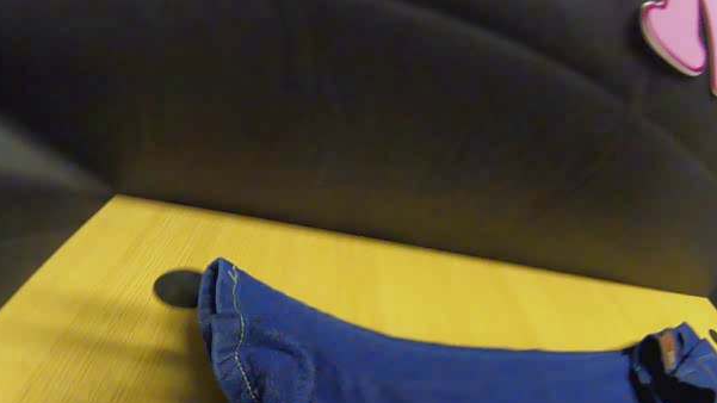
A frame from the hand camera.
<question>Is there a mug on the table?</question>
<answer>No, there is no mug on the table.</answer>
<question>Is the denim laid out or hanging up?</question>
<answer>Laid out on the surface</answer>
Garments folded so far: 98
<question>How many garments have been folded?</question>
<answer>98 garments</answer>
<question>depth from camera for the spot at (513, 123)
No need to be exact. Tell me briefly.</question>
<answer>I'd say 295 millimetres.</answer>
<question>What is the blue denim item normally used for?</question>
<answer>Wearing as clothing</answer>
